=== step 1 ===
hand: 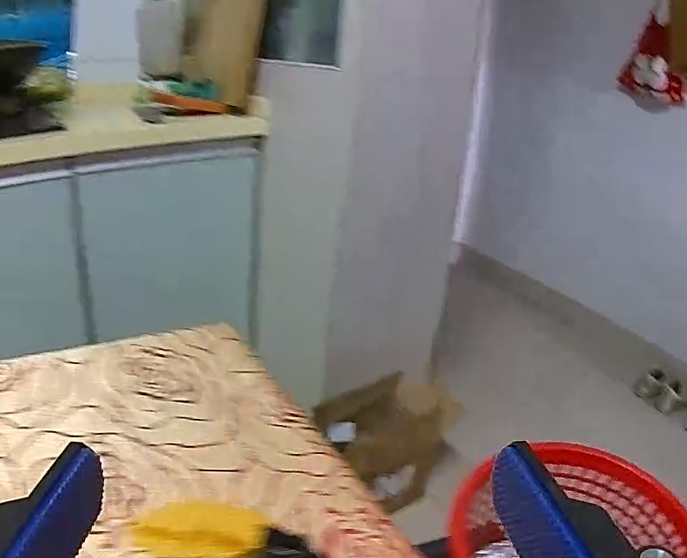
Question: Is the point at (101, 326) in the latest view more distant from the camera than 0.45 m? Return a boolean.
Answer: true

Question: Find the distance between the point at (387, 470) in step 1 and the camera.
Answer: Its depth is about 1.039 m.

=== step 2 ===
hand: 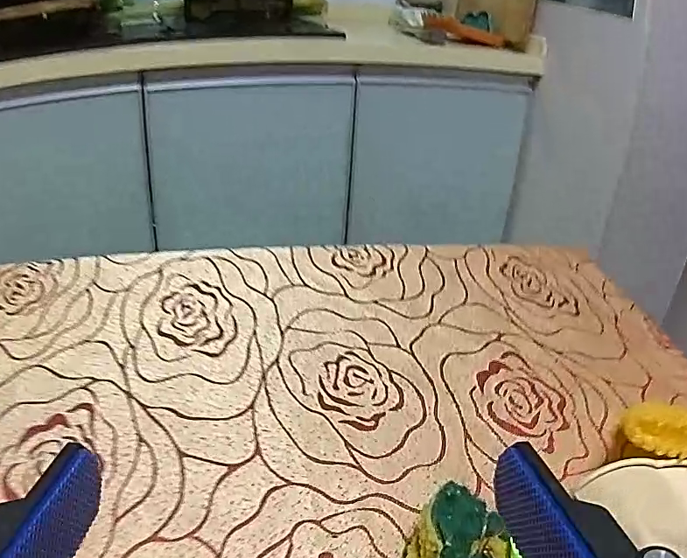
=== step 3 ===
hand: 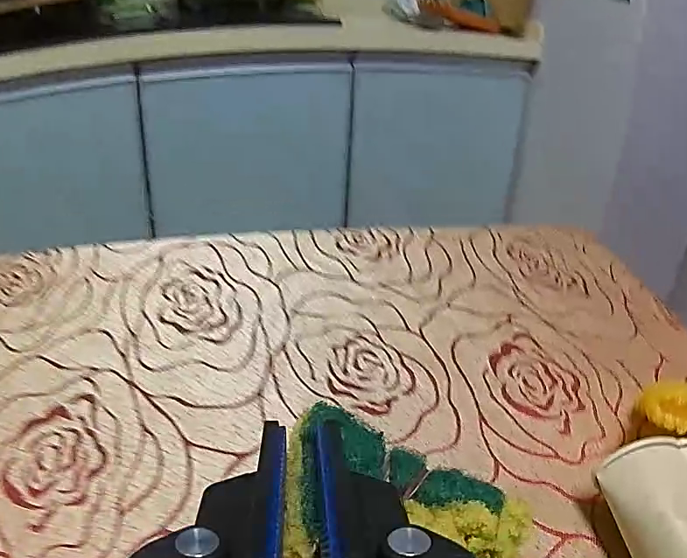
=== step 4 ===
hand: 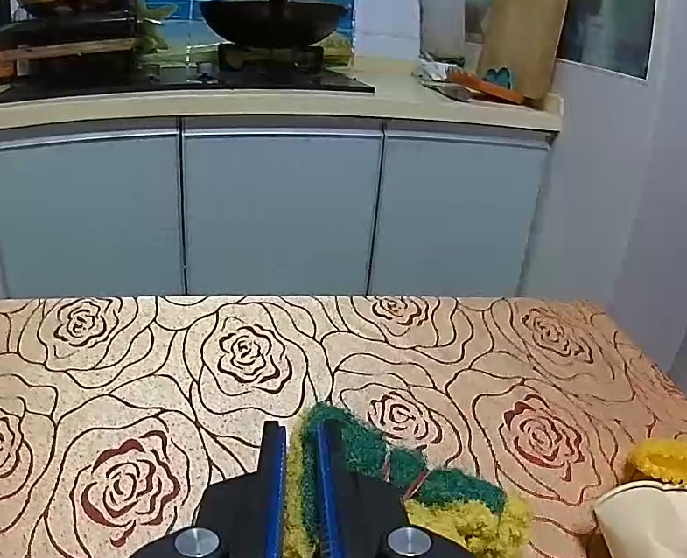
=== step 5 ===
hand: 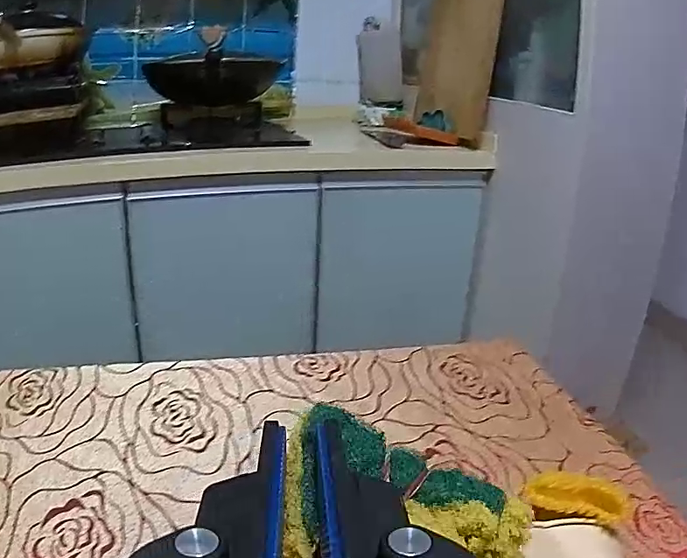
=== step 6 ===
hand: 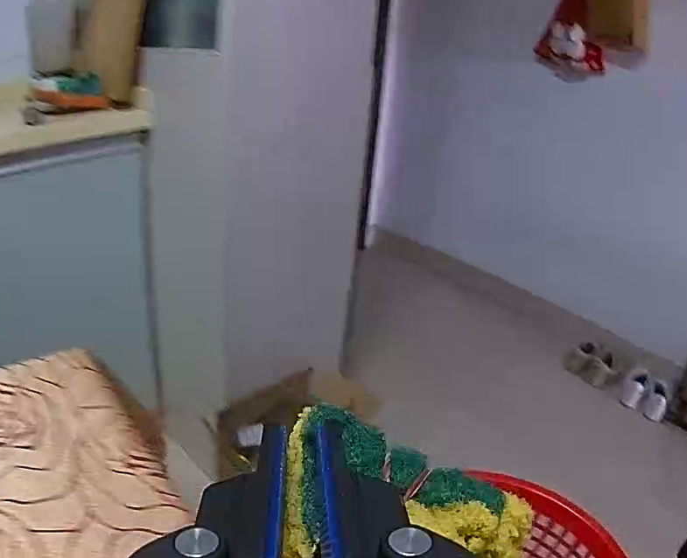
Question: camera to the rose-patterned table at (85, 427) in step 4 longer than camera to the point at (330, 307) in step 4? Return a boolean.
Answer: false

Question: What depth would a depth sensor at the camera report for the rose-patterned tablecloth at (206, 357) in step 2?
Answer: That's 0.309 m.

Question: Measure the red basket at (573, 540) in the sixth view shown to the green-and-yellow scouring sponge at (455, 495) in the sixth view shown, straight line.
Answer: About 0.274 m apart.

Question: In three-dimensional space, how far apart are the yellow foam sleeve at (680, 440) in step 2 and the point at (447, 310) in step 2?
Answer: Approximately 0.193 m.

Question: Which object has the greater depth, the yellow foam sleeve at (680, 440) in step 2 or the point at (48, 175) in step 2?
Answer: The point at (48, 175) in step 2, it's more distant.

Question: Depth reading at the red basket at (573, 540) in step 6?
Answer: Its depth is about 0.321 m.

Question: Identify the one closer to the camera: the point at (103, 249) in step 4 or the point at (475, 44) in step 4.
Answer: That would be the point at (103, 249) in step 4.

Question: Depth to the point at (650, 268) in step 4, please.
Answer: Estimated at 0.937 m.

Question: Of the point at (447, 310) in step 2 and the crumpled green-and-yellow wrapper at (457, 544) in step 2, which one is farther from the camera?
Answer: The point at (447, 310) in step 2 sits farther back.

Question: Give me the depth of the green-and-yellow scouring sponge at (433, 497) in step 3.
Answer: Maybe 0.117 m.

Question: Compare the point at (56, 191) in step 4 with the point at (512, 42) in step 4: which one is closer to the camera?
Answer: Pretty sure it's the point at (56, 191) in step 4.

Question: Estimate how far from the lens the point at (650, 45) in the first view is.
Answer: Close to 1.534 m.

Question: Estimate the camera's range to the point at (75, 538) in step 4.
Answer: Approximately 0.224 m.

